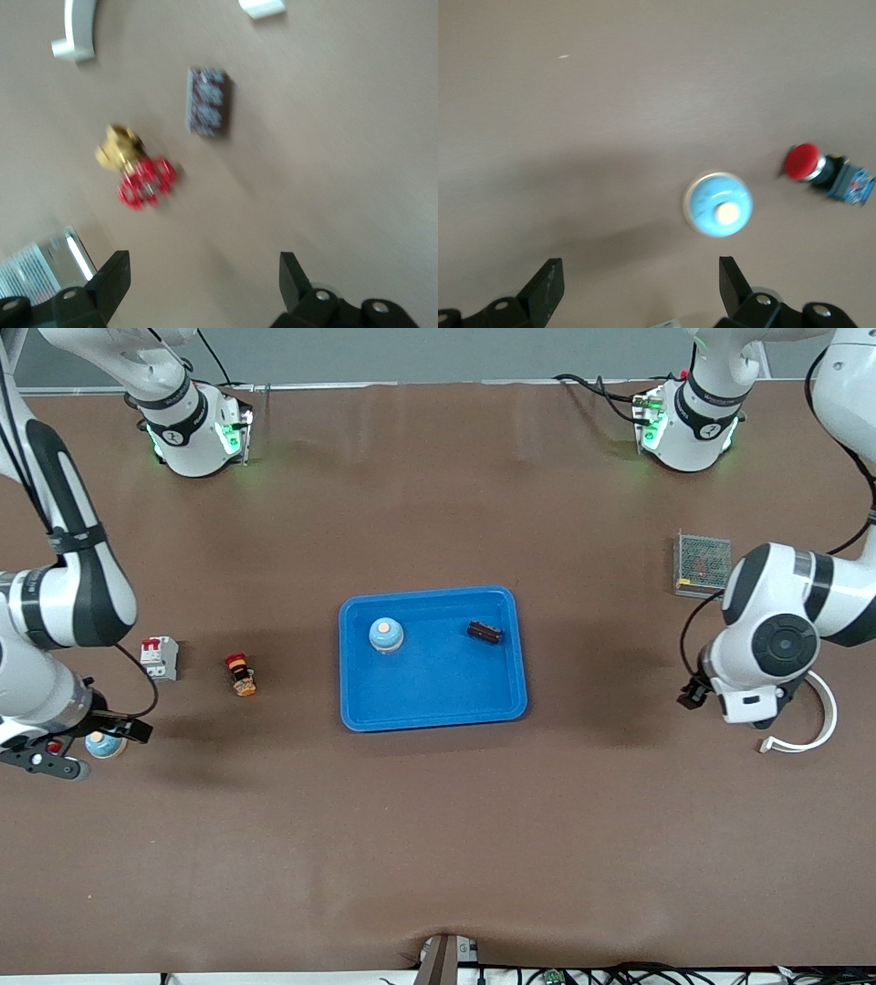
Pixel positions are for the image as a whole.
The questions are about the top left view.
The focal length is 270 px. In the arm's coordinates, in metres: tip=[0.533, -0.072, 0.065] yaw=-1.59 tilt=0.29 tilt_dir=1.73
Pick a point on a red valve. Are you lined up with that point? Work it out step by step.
Red valve: pixel (139, 178)
Spot straight below the gripper: (233, 225)
Gap right in the picture ≈ -0.063 m
Gap up in the picture ≈ 0.049 m
Picture right, in the arm's axes = (cos(yaw), sin(yaw)) = (cos(-1.59), sin(-1.59)) = (-0.019, -1.000)
Picture up, in the arm's axes = (-sin(yaw), cos(yaw)) = (1.000, -0.019)
Move = gap right × picture right + gap up × picture up = -0.063 × (-0.019, -1.000) + 0.049 × (1.000, -0.019) = (0.050, 0.062) m
New position = tip + move = (0.533, -0.072) + (0.050, 0.062) = (0.583, -0.010) m
Distance to move = √(0.050² + 0.062²) = 0.080 m
Lined up (within 0.02 m)? 0.080 ≥ 0.02, so no
